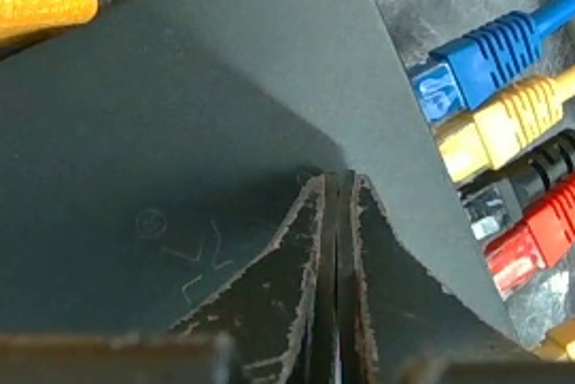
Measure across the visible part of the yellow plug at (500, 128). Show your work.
Real size ≈ 1.3 cm
Edge pixels: (487, 104), (516, 155)
Size in pixels = √((516 − 487)² + (155 − 104)²) = 59 px
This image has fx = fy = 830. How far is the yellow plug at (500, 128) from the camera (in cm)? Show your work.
Depth = focal length × real size ÷ size in pixels = 830 × 1.3 ÷ 59 = 18.3 cm
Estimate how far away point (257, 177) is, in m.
0.147
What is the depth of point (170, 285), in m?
0.143
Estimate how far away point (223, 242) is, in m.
0.146
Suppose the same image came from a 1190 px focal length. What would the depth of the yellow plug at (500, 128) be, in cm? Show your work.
Depth = focal length × real size ÷ size in pixels = 1190 × 1.3 ÷ 59 = 26.2 cm
